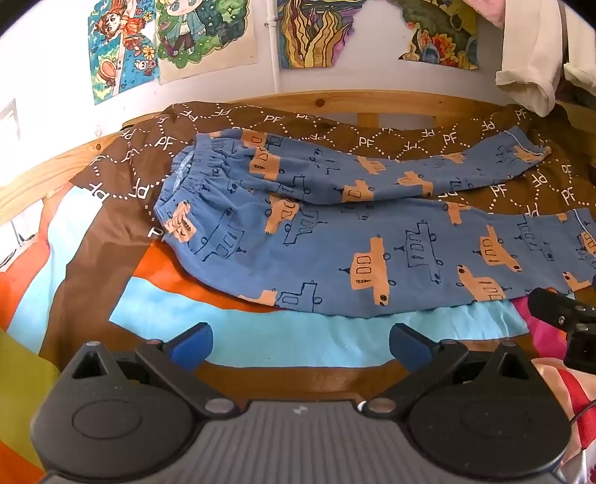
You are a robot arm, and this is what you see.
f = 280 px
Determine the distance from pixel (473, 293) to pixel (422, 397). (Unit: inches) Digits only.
9.0
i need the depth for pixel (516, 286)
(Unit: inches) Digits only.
9.2
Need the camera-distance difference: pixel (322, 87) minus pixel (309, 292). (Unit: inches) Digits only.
11.5
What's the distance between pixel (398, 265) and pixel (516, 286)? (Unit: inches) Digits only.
5.6
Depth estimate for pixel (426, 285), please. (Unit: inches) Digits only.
10.6
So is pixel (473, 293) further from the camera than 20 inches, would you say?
no
